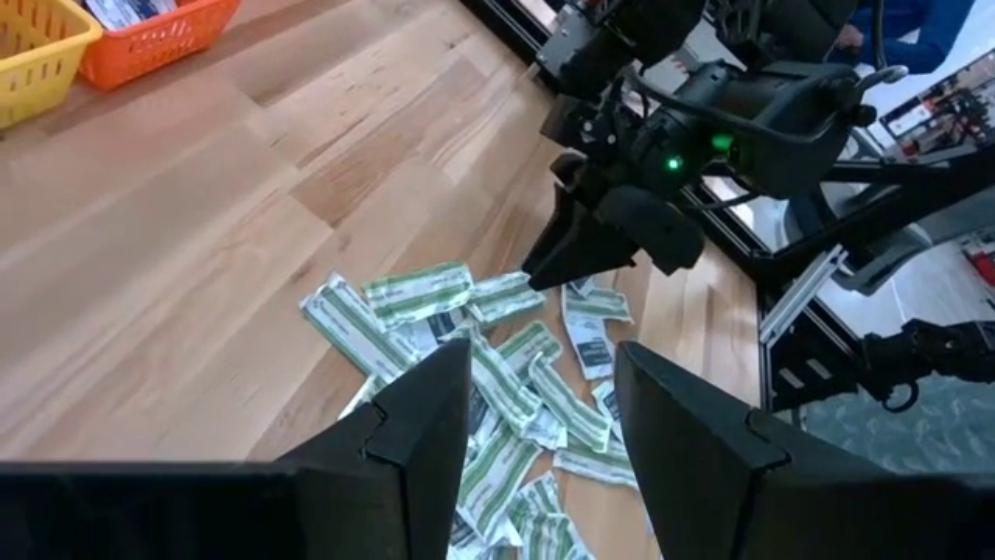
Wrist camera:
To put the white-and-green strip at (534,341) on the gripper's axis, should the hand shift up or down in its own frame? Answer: down
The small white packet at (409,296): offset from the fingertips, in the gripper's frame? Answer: 2.9 inches to the left / 2.7 inches down / 8.8 inches forward
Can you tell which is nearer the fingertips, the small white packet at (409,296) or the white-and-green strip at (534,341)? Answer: the small white packet
